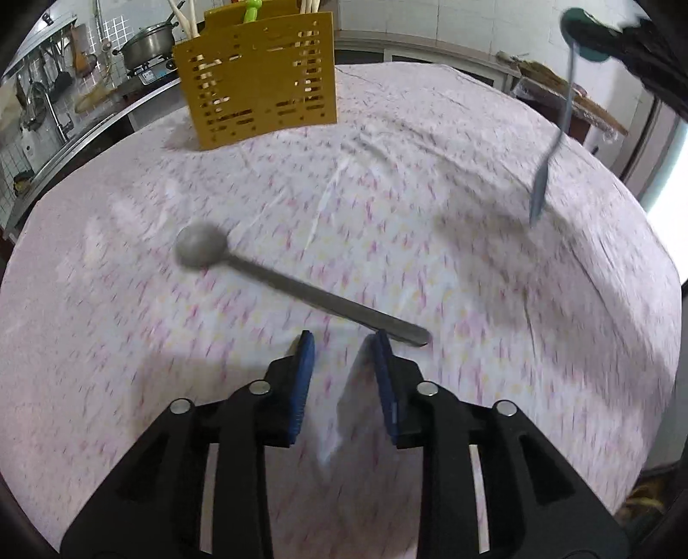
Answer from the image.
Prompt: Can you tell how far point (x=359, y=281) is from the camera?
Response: About 14.5 cm

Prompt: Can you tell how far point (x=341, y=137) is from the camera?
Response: About 23.5 cm

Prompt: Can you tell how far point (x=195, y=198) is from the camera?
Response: About 19.0 cm

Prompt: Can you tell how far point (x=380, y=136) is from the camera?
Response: About 23.6 cm

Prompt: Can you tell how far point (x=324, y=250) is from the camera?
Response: About 15.7 cm

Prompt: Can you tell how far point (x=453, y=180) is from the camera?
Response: About 19.7 cm

